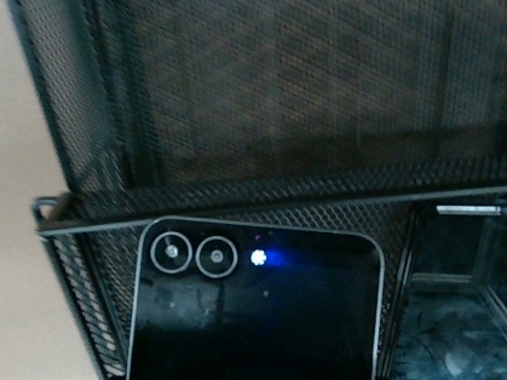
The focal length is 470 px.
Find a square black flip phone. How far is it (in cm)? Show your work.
Pixel: (254, 343)
Opposite edges: (131, 353), (372, 376)
Apparent size = √((372 - 131)² + (376 - 353)²) = 242 px
Real size ≈ 7.3 cm
Depth = focal length × real size / apparent size = 470 × 7.3 / 242 = 14.2 cm
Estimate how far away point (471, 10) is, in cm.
27.2
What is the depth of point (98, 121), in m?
0.205
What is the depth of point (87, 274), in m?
0.184
